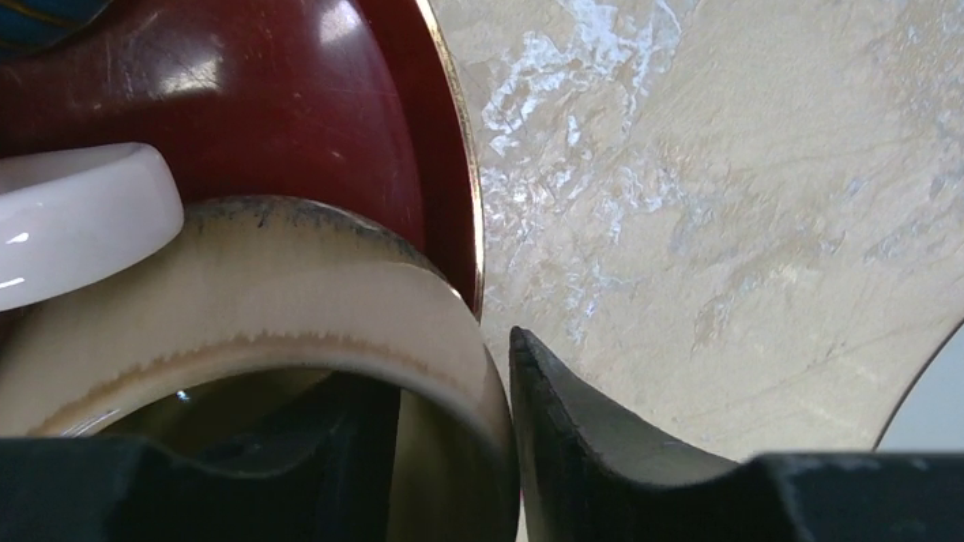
Measure the sideways offset of the mug located at x=285, y=294 from the jaws. Round it.
Left by 2 centimetres
